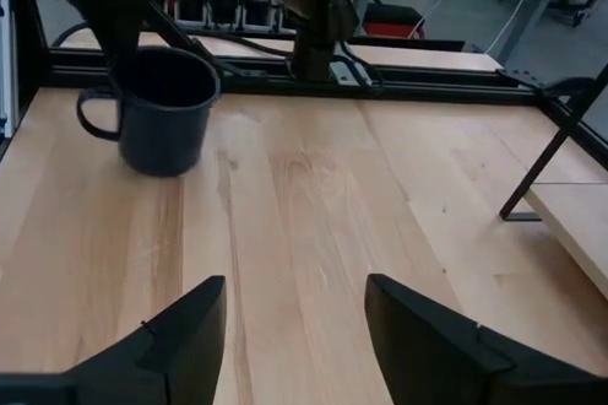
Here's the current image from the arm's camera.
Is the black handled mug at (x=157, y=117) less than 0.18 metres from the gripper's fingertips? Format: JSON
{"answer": false}
